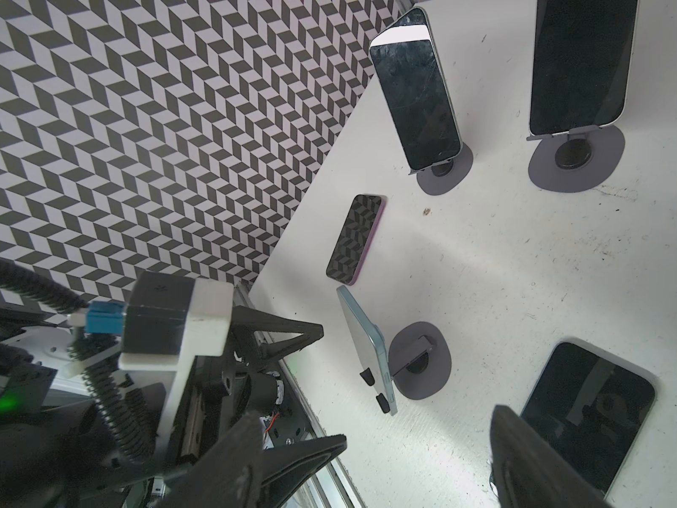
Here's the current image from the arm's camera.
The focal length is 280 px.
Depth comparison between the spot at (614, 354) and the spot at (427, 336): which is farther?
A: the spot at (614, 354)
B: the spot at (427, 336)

B

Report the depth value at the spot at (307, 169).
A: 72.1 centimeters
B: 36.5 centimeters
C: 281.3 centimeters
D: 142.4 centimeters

A

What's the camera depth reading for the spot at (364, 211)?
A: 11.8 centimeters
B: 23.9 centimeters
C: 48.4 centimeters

C

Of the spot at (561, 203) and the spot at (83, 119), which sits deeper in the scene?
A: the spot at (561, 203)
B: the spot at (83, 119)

B

